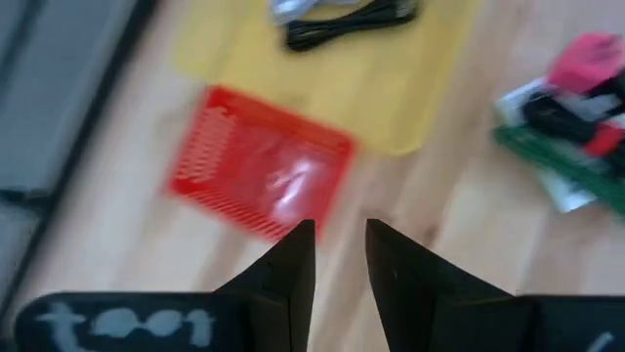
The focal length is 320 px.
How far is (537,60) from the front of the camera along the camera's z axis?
0.317 metres

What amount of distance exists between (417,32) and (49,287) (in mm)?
507

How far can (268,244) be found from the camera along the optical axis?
33.6cm

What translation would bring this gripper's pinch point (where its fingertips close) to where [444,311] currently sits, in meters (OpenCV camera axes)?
(0.013, 0.005, -0.054)

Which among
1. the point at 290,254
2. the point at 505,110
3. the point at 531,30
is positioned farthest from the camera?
the point at 531,30

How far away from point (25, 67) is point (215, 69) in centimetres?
25.8

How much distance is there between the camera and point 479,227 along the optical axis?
310mm

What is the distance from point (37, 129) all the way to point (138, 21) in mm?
183

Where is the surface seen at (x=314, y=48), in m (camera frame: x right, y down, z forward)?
(0.000, -0.144, 0.348)

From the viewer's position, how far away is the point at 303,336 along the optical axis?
76 millimetres

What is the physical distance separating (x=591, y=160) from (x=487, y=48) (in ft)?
0.480

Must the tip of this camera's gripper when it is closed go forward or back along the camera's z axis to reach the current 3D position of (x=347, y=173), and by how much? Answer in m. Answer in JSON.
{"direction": "forward", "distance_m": 0.222}

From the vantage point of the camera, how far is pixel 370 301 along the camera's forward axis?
1.039ft

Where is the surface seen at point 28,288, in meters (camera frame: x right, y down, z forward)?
(-0.335, 0.129, 0.367)

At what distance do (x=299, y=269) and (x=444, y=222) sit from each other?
28.0cm

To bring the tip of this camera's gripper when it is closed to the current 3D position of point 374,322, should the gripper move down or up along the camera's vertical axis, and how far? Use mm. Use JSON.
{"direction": "down", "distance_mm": 124}

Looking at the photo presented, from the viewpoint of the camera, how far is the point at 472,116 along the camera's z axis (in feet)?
1.053

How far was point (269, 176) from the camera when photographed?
33.6 centimetres

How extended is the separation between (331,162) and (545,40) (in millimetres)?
251

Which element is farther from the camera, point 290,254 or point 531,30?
point 531,30

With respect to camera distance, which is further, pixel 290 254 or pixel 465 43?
pixel 465 43

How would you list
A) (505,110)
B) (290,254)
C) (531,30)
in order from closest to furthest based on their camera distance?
(290,254) → (505,110) → (531,30)

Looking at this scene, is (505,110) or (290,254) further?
(505,110)

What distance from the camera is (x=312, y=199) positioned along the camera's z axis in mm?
327

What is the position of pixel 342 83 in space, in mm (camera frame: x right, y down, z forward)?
(30, -102, 341)

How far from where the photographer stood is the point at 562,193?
0.895 feet

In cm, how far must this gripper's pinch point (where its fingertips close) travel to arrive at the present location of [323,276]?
23.1
